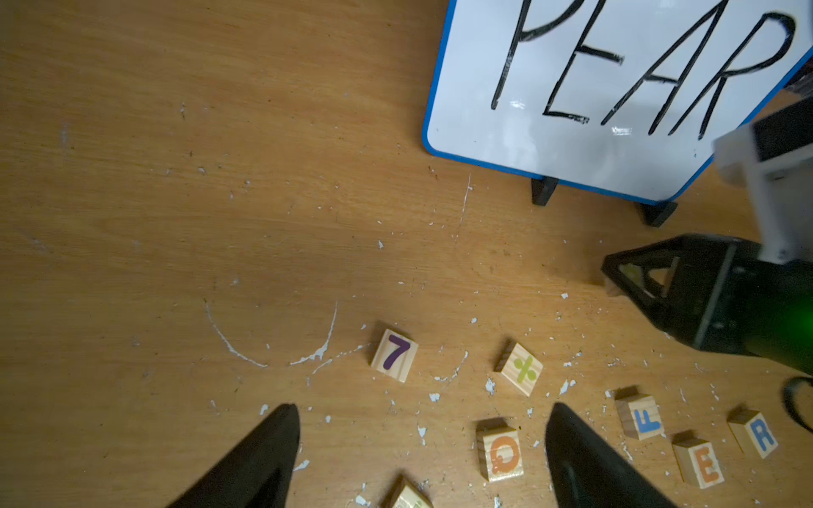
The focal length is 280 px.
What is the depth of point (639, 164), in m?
0.30
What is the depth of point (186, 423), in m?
0.19
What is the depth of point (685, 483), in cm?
26.2
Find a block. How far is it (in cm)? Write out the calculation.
Pixel: (698, 462)
Endpoints: (680, 469), (716, 458)
Apparent size = √((716 - 680)² + (469 - 458)²) = 38 px
True size ≈ 3.4 cm
Depth = focal length · true size / apparent size = 280 · 3.4 / 38 = 25.1 cm
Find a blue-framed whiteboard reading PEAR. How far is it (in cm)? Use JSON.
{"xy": [594, 94], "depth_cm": 25.3}
